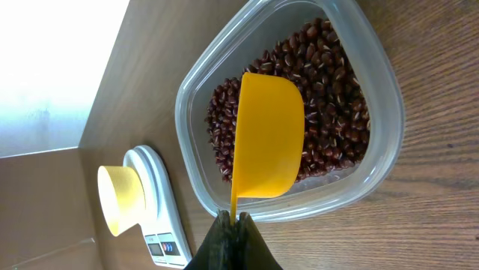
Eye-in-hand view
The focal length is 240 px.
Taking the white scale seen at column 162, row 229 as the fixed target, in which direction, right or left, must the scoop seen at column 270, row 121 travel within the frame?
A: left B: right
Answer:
A: left
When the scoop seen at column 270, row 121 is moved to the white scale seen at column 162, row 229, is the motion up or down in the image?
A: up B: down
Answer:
B: down
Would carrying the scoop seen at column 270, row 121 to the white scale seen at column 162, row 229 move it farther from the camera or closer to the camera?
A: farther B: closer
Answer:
A: farther
